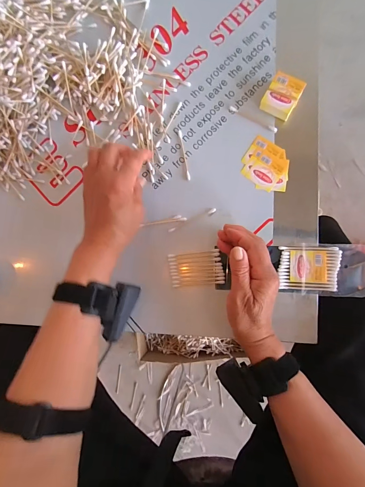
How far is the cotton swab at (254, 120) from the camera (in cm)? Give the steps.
Opposite edges: (228, 107), (277, 130)
Actual size ≈ 7.4 cm
Apparent size = √((277 − 228)² + (130 − 107)²) = 54 px
Focal length ≈ 270 px
Distance from the camera = focal length × actual size / apparent size = 270 × 7.4 / 54 = 37.0 cm
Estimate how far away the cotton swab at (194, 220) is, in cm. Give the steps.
Opposite edges: (168, 231), (216, 209)
Actual size ≈ 7.3 cm
Apparent size = √((216 − 168)² + (231 − 209)²) = 53 px
Distance from the camera = focal length × actual size / apparent size = 270 × 7.3 / 53 = 37.2 cm
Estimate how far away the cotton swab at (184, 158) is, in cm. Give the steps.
Opposite edges: (179, 129), (188, 181)
Actual size ≈ 7.4 cm
Apparent size = √((188 − 179)² + (181 − 129)²) = 53 px
Distance from the camera = focal length × actual size / apparent size = 270 × 7.4 / 53 = 37.7 cm
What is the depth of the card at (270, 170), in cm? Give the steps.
Opposite edges: (268, 141), (268, 191)
Actual size ≈ 6.8 cm
Apparent size = 191 − 141 = 50 px
Distance from the camera = focal length × actual size / apparent size = 270 × 6.8 / 50 = 36.7 cm
